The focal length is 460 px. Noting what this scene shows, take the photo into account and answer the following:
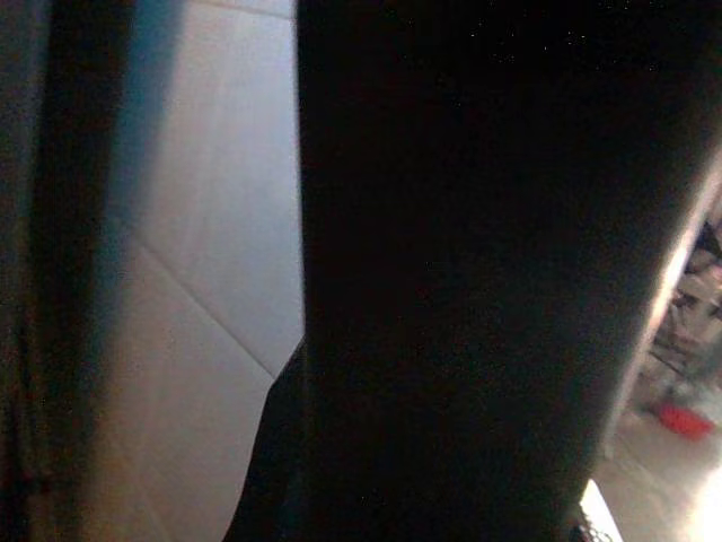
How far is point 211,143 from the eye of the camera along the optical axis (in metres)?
0.352

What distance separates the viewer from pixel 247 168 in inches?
12.60

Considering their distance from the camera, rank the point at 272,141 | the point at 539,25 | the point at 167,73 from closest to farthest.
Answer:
the point at 539,25 → the point at 272,141 → the point at 167,73

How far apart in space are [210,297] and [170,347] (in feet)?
0.283

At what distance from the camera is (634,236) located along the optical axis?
0.179ft

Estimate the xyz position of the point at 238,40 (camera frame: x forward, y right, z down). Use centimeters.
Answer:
(32.4, -8.4, -16.0)

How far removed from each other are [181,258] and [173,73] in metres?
0.158

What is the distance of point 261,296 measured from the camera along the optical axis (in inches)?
12.28

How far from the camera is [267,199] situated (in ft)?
0.997

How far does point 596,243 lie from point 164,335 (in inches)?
16.60

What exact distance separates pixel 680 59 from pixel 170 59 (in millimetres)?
431

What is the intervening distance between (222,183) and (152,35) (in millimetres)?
189

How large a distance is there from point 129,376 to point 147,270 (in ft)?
0.409

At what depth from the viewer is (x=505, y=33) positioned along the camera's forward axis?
0.161 ft

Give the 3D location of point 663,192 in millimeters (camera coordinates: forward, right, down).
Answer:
(51, 34, -8)

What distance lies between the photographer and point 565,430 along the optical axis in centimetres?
6.3

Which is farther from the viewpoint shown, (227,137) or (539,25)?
(227,137)

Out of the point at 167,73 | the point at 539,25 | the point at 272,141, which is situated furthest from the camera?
the point at 167,73

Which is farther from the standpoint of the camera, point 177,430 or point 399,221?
point 177,430

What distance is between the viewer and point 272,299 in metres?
0.303

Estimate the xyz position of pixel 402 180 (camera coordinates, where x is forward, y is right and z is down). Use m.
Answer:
(0.055, 0.005, -0.011)

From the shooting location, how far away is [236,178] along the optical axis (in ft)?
1.081

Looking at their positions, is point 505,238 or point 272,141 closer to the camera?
point 505,238
